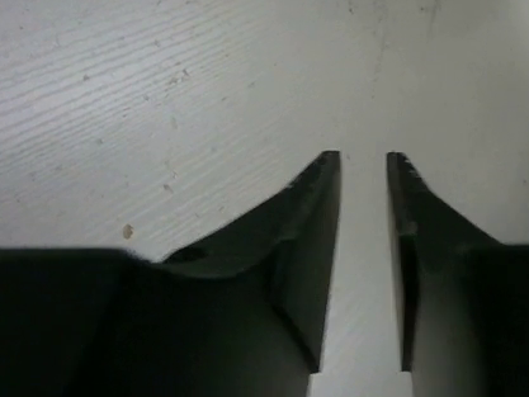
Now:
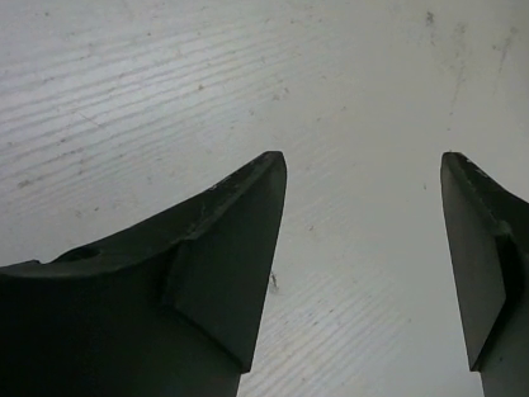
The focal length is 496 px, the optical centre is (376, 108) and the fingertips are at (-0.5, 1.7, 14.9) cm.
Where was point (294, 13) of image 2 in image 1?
out of view
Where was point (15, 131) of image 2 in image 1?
out of view
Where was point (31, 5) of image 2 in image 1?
out of view
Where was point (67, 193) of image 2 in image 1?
out of view
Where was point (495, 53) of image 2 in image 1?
[423, 15]
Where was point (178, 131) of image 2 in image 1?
[61, 124]
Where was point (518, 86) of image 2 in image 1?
[450, 47]
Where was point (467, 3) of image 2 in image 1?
out of view
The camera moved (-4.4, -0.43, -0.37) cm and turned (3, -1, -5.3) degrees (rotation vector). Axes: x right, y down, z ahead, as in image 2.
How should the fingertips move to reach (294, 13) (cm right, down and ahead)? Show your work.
In image 1: out of view, so can't triangulate
Depth by eye: about 26.7 cm
Right of the camera = (x - centre x) * depth / focal length = (294 - 376) * 26.7 / 496 = -4.4 cm
Down from the camera = (y - centre y) * depth / focal length = (13 - 108) * 26.7 / 496 = -5.1 cm
From the fingertips = (right, down, depth) - fingertips = (-4.4, -5.1, 26.7) - (-0.5, 1.7, 14.9) = (-3.9, -6.8, 11.8) cm
Between the fingers? no
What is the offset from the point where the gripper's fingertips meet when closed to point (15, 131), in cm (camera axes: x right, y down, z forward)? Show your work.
In image 1: out of view, so can't triangulate
Depth by eye: about 17.5 cm
Right of the camera: about -12.9 cm
Down from the camera: about 0.8 cm
From the fingertips = (right, down, depth) - fingertips = (-12.9, 0.8, 17.5) - (-0.5, 1.7, 14.9) = (-12.4, -0.9, 2.6) cm
Between the fingers? no
